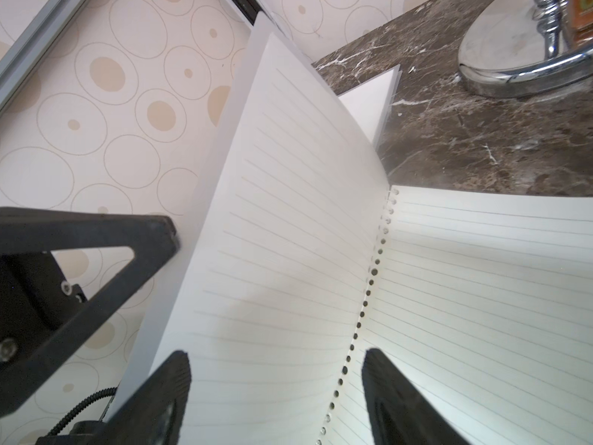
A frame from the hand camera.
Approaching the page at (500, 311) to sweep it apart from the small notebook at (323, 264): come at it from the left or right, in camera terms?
left

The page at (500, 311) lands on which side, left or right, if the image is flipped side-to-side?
left

